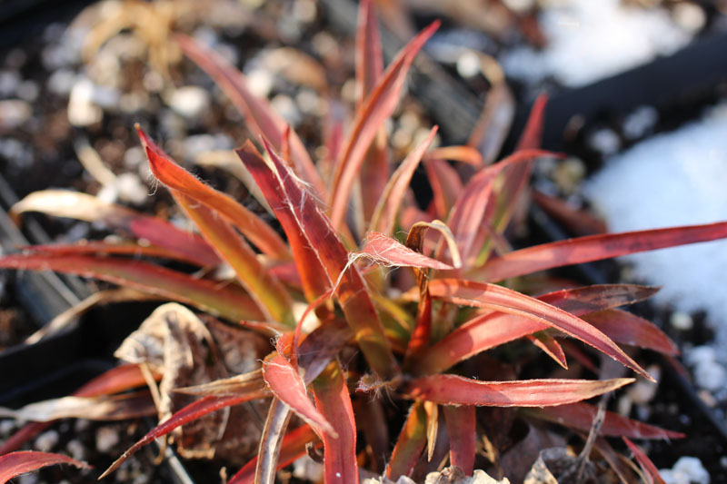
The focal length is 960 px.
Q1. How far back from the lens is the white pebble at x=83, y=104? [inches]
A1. Approx. 10in.

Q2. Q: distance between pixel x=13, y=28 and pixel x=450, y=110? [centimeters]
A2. Approx. 14cm.

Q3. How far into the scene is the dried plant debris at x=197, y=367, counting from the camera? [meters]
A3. Approx. 0.18m.

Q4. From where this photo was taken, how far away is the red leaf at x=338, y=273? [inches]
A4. Approx. 6in.

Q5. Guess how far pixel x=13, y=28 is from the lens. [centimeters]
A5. Approx. 29cm.

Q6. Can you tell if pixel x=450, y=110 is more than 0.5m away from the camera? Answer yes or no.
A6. No.

